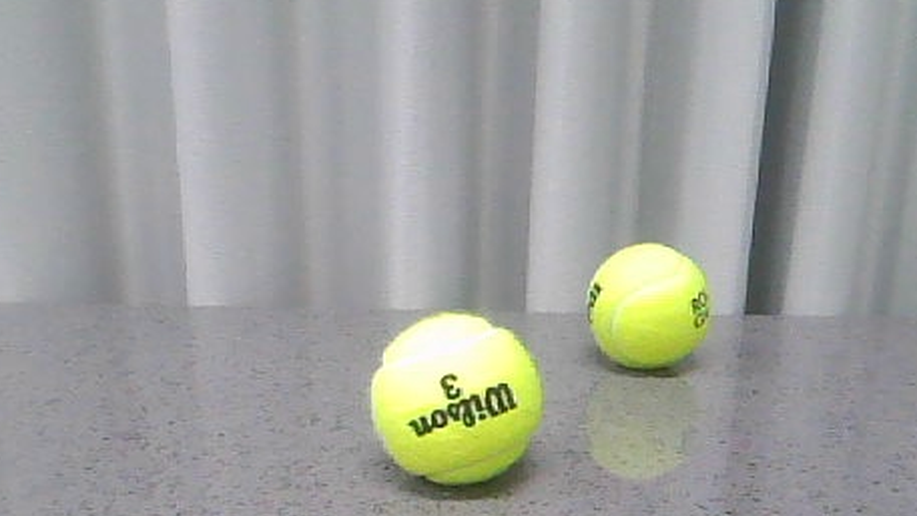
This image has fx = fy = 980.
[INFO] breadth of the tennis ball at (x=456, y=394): 6.6 cm.
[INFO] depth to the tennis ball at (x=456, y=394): 36.5 cm.
